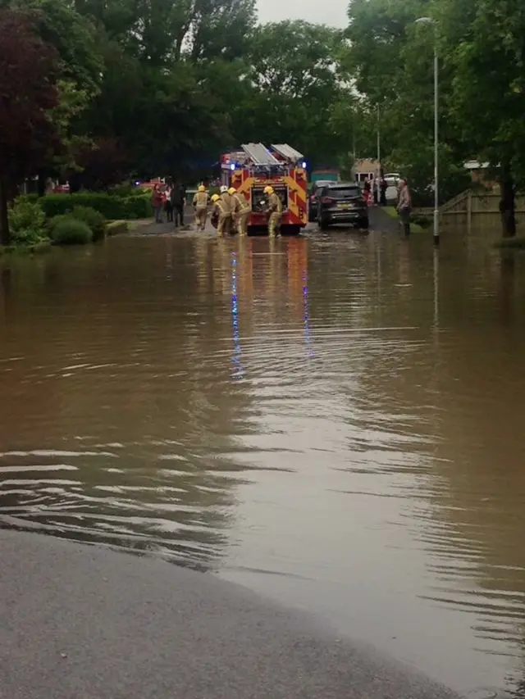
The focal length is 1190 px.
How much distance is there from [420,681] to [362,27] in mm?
52543

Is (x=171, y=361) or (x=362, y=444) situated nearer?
(x=362, y=444)

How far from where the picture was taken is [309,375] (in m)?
11.0

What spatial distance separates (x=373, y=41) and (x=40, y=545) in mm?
51248

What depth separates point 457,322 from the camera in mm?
14531

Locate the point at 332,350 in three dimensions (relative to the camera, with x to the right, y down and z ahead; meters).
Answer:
(0.74, 0.01, 12.52)

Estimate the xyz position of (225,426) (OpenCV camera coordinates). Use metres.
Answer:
(-0.27, 0.58, 8.98)

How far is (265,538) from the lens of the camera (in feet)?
20.9

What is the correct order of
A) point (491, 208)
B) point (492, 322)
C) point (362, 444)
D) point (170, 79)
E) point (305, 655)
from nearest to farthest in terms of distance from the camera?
point (305, 655), point (362, 444), point (492, 322), point (491, 208), point (170, 79)

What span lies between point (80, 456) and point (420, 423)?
2554 mm

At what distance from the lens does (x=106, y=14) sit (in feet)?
234

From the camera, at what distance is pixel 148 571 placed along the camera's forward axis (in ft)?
18.7

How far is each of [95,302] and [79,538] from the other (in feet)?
37.9

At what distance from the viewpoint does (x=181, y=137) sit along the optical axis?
68.4 metres

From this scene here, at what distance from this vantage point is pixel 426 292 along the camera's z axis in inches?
724

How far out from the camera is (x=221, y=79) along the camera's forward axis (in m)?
76.1

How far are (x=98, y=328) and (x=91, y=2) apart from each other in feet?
199

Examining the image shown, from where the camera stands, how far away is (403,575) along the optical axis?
5.81 meters

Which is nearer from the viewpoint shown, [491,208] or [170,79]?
[491,208]

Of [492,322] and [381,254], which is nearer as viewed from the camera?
[492,322]

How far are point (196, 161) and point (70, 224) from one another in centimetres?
3596

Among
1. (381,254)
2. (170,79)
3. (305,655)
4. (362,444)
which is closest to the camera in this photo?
(305,655)

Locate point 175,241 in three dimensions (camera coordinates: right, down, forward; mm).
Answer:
(-2661, -3330, 36688)
